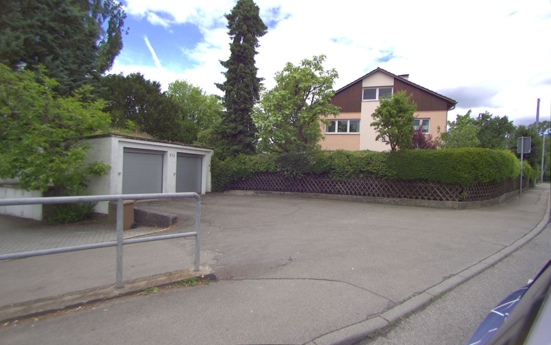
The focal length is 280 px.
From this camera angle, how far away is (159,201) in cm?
1201

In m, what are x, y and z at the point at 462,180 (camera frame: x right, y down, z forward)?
(7.07, 0.39, 10.55)

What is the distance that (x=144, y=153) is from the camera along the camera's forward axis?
12356 millimetres

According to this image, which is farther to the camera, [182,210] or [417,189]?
[417,189]

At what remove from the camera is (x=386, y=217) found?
922cm

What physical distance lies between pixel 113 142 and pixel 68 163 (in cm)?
194

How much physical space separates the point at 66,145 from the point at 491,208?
51.3 ft

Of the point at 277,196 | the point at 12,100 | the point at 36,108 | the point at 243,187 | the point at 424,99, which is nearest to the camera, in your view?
the point at 36,108

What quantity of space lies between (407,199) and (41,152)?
13507 mm

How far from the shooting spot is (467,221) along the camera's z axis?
8140 millimetres

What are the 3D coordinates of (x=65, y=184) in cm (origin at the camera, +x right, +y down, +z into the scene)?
(-716, 52, 991)

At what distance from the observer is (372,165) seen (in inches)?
483

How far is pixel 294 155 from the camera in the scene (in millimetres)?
14200

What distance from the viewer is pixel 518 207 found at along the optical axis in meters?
11.1

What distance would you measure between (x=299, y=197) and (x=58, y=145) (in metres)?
10.2

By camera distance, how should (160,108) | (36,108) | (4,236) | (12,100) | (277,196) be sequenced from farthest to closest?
(160,108)
(277,196)
(12,100)
(36,108)
(4,236)

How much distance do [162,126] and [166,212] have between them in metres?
16.6

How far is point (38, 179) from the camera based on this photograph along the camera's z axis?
8.78 meters

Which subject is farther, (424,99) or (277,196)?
(424,99)

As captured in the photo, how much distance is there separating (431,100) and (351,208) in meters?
15.8

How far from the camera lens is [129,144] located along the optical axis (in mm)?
11379

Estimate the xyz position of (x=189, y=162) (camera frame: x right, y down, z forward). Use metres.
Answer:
(-4.36, -0.32, 15.09)

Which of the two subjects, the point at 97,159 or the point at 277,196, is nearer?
the point at 97,159
